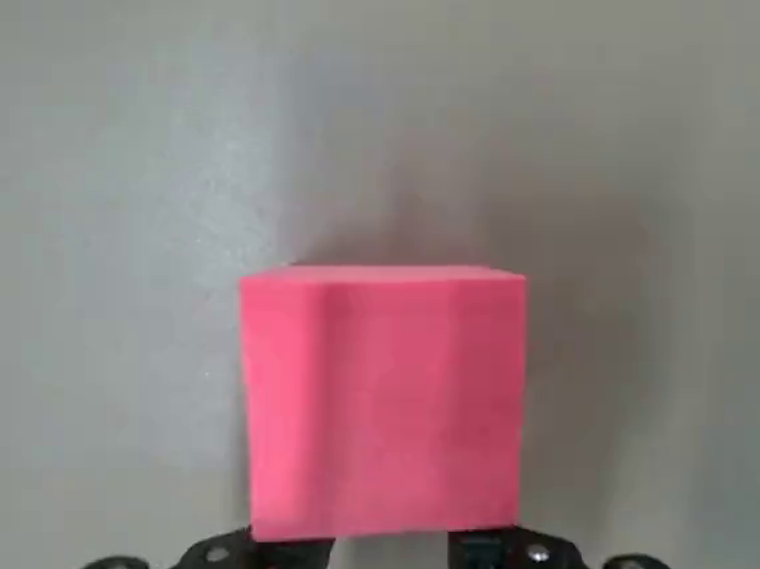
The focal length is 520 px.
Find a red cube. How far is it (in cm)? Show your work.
Position in the image: (382, 371)
Endpoints: (248, 403), (522, 403)
Apparent size = 522 − 248 = 274 px
Real size ≈ 6.0 cm
Depth = focal length × real size ÷ apparent size = 520 × 6.0 ÷ 274 = 11.4 cm
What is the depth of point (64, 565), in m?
0.17
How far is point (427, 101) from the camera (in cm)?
16.5
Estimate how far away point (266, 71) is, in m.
0.16
